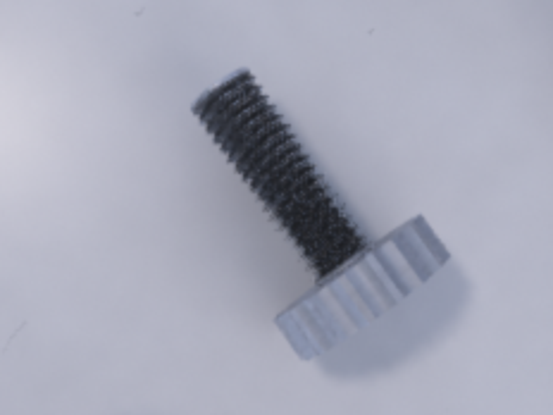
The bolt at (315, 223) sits 7.7 inches from the camera.
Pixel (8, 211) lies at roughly 8.5 inches from the camera.
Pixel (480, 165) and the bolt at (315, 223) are 2.0 inches apart.
